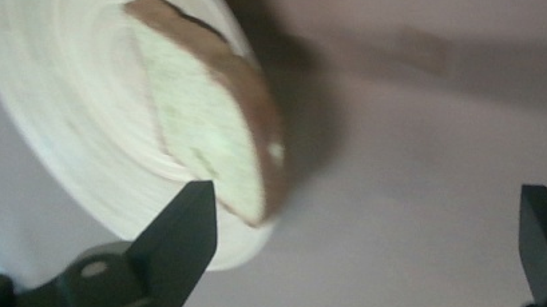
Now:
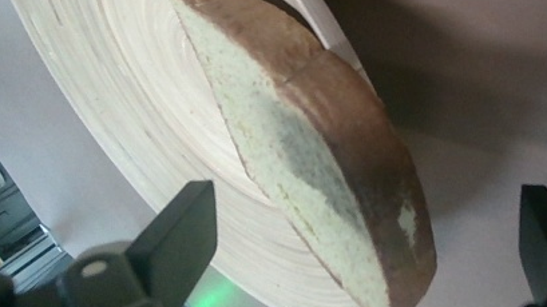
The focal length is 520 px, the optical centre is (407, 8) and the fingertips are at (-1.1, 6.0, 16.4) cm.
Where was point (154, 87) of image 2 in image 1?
[85, 86]
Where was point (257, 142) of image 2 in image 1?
[183, 117]
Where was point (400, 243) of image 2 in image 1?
[273, 164]
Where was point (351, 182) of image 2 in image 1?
[250, 126]
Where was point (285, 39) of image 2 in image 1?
[215, 49]
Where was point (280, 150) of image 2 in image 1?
[202, 118]
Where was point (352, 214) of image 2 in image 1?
[247, 148]
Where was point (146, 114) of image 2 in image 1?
[73, 108]
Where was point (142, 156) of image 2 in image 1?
[62, 144]
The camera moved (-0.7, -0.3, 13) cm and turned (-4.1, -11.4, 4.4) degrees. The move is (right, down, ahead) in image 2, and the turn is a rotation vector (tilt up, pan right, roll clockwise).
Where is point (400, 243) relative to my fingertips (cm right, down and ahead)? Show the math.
Same point in image 1: (273, 164)
Lens distortion: small
With the camera's turn undone = (273, 164) rotated by (4.1, 11.4, -4.4) degrees = (391, 126)
Parallax in y = 126 − 243 = -117 px
Pixels from centre = 126 − 8 = 118 px
Depth = (focal length × move down − pixels from centre × move ahead) / parallax = (520 × (-0.3) − 118 × 13) / (-117) = (-156 − 1534) / (-117) = -1690 / (-117) = 14.4 cm
Right of the camera = (x − centre x) × depth / focal length = (400 − 407) × 14.4 / 520 = -0.2 cm
Down from the camera = (y − centre y) × depth / focal length = (243 − 8) × 14.4 / 520 = 6.5 cm
From the fingertips = (right, down, depth) − fingertips = (-0.2, 6.5, 14.4) − (-1.1, 6.0, 16.4) = (0.9, 0.5, -2.0) cm
Between the fingers? yes
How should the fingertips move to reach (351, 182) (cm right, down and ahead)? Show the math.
Same point in image 1: (250, 126)
Lens distortion: small
With the camera's turn undone = (250, 126) rotated by (4.1, 11.4, -4.4) degrees = (367, 91)
Parallax in y = 91 − 182 = -91 px
Pixels from centre = 91 − 8 = 83 px
Depth = (focal length × move down − pixels from centre × move ahead) / parallax = (520 × (-0.3) − 83 × 13) / (-91) = (-156 − 1079) / (-91) = -1235 / (-91) = 13.6 cm
Right of the camera = (x − centre x) × depth / focal length = (351 − 407) × 13.6 / 520 = -1.5 cm
Down from the camera = (y − centre y) × depth / focal length = (182 − 8) × 13.6 / 520 = 4.6 cm
From the fingertips = (right, down, depth) − fingertips = (-1.5, 4.6, 13.6) − (-1.1, 6.0, 16.4) = (-0.4, -1.4, -2.8) cm
Between the fingers? maybe
